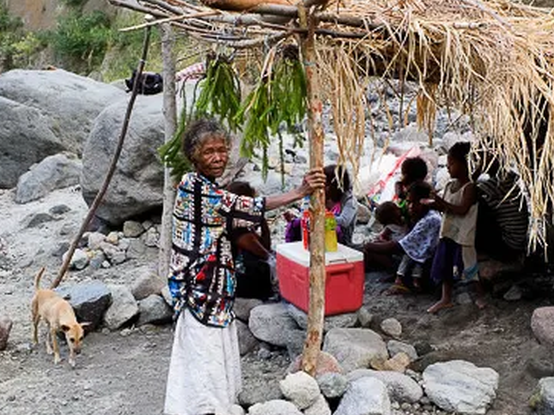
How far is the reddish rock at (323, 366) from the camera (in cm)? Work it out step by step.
Endpoints: (286, 373), (340, 364)
Real span: about 31.6 cm
Span in the image = sqrt((340 - 286)^2 + (373 - 364)^2) = 55 px
Focal length: about 890 px
Distance from the camera = focal length * real span / span in the image = 890 * 31.6 / 55 = 511.3 cm
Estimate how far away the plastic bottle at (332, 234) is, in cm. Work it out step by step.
Endpoints: (331, 212), (331, 252)
Real span: about 28.2 cm
Span in the image = 252 - 212 = 40 px
Distance from the camera = focal length * real span / span in the image = 890 * 28.2 / 40 = 627.5 cm
